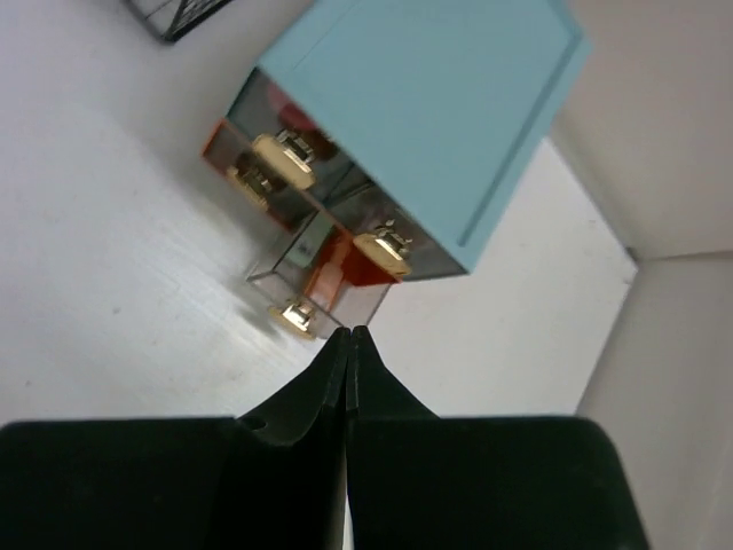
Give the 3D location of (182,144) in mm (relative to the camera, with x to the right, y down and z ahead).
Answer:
(-137, -98, 332)

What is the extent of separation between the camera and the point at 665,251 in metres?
0.606

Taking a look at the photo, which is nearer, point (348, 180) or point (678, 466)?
point (348, 180)

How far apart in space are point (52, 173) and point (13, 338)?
107 mm

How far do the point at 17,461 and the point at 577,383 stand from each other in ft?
1.925

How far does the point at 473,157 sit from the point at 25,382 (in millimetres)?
308

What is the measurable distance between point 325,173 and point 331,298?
0.424 ft

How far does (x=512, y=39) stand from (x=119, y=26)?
27.5cm

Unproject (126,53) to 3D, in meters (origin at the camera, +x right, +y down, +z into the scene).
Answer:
(-0.172, -0.160, 0.318)

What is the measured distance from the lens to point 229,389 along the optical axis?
33.5cm

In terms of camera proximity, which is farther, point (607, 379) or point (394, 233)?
point (607, 379)

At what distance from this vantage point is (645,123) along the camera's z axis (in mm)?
492

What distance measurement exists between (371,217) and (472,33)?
137 millimetres

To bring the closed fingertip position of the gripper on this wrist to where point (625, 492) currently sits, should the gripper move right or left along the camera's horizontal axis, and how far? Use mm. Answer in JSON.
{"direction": "right", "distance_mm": 23}

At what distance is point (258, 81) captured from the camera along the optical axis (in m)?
0.225

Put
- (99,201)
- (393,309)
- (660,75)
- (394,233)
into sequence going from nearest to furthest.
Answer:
(394,233) < (99,201) < (393,309) < (660,75)

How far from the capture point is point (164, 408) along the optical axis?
0.311 m

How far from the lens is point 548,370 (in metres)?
0.513

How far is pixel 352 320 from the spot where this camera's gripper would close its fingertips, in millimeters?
241

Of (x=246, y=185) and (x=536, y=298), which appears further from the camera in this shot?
(x=536, y=298)

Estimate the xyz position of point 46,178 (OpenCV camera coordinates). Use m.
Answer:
(-0.207, -0.064, 0.288)

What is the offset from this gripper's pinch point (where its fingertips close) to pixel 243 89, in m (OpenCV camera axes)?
(-0.061, -0.118, 0.088)

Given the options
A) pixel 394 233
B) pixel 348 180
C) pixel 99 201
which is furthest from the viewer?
pixel 99 201

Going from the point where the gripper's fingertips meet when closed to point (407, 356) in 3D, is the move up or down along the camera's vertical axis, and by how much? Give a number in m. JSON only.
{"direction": "down", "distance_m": 0.053}

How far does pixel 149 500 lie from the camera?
1.19 inches

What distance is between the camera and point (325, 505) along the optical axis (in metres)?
0.061

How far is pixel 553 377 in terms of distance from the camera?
516 millimetres
